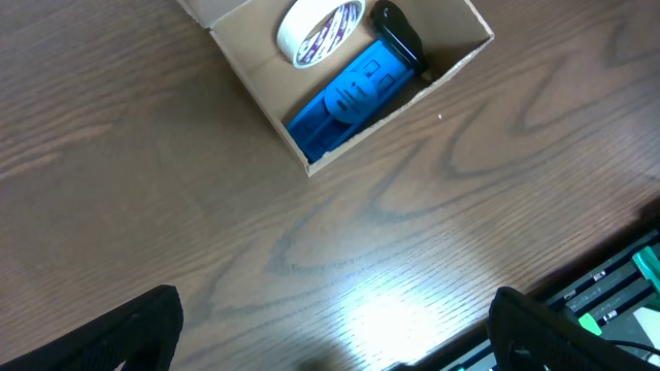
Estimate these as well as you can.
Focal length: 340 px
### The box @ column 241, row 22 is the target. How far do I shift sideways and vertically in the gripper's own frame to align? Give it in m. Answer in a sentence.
The in-plane displacement from the gripper axis to the box @ column 241, row 22 amounts to 0.077 m to the left and 0.073 m up.

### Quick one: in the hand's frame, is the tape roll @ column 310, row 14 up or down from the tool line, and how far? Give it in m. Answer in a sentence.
The gripper's vertical error to the tape roll @ column 310, row 14, expressed in its own frame, is 0.078 m up.

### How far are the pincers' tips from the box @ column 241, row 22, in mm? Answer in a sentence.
The Euclidean distance from the gripper fingertips to the box @ column 241, row 22 is 267 mm.

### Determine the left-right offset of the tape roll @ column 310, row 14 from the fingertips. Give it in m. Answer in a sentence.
The off-center distance of the tape roll @ column 310, row 14 from the gripper centerline is 0.017 m to the left.

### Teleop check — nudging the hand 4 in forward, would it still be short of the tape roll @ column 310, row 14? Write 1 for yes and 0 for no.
1

